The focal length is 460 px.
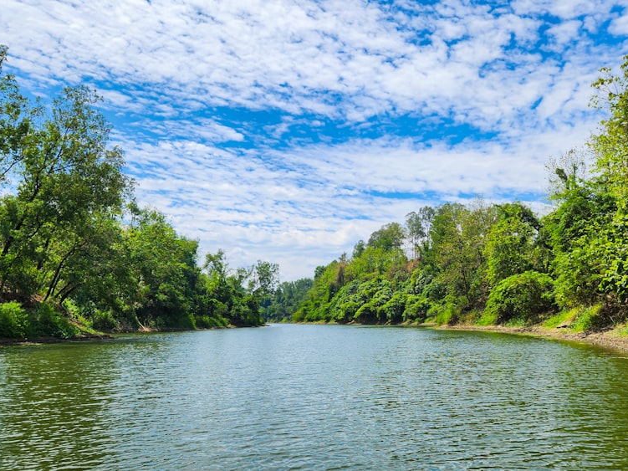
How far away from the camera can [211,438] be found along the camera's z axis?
11670 millimetres

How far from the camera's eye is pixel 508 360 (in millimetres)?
25570

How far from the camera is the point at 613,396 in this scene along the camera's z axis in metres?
14.9

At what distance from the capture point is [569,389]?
16592 mm

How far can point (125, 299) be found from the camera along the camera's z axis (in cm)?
7342

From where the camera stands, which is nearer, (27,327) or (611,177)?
(611,177)

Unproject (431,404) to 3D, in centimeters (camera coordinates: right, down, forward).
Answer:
(388, 555, 1519)

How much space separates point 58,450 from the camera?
34.9 ft

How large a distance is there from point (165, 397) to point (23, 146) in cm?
3695

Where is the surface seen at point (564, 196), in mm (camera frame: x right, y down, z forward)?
(28245, -4423, 51827)

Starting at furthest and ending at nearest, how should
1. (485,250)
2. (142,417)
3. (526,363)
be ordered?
(485,250) > (526,363) > (142,417)

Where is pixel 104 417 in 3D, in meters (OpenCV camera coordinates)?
(-6.20, 5.39, 13.82)

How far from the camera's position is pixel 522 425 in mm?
12182

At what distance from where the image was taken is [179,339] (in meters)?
58.1

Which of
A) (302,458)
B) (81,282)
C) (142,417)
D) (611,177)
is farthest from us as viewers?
(81,282)

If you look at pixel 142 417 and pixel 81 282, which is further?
pixel 81 282

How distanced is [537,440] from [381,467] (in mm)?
4135

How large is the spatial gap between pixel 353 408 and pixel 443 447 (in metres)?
4.72

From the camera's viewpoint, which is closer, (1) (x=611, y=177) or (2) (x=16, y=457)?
(2) (x=16, y=457)

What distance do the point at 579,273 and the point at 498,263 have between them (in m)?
22.0

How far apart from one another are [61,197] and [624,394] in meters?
47.2

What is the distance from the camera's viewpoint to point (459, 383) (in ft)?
62.4

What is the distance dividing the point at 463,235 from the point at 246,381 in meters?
65.1
